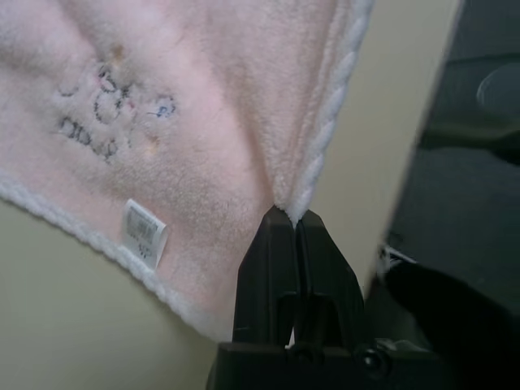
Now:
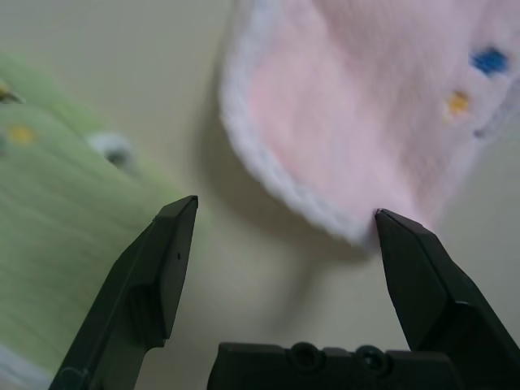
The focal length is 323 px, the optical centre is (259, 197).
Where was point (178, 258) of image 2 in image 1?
on the gripper
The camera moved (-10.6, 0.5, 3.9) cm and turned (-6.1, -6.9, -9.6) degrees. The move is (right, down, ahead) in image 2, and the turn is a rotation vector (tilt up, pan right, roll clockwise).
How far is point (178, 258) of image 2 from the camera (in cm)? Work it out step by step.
Match in image 1: it moves with the camera, so can't triangulate
Estimated depth: about 10.1 cm
